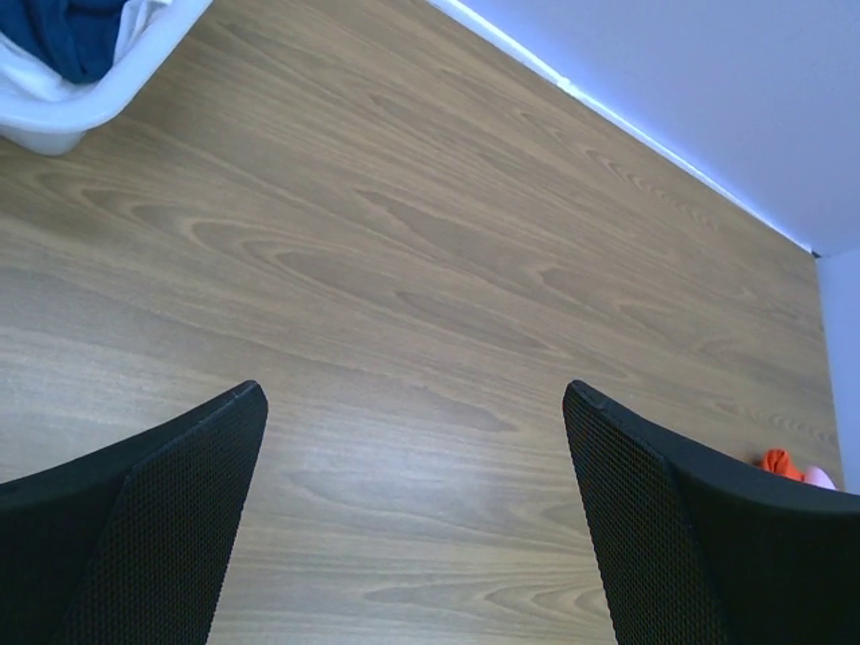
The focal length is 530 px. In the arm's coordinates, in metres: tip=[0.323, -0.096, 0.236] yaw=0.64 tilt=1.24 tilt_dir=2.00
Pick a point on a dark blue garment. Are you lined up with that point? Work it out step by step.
Dark blue garment: at (74, 27)
Spot straight below the gripper: (243, 451)
Gap right in the image ≈ -0.121 m
Gap up in the image ≈ 0.203 m
Image right, in the arm's axes = (cos(yaw), sin(yaw)) = (cos(0.64), sin(0.64)) = (0.802, 0.597)
Image up, in the arm's axes = (-sin(yaw), cos(yaw)) = (-0.597, 0.802)
Move = gap right × image right + gap up × image up = -0.121 × (0.802, 0.597) + 0.203 × (-0.597, 0.802) = (-0.218, 0.091) m
New position = tip + move = (0.323, -0.096) + (-0.218, 0.091) = (0.105, -0.005) m
Distance to move = √((-0.218)² + 0.091²) = 0.236 m
Lined up (within 0.02 m)? 0.236 ≥ 0.02, so no
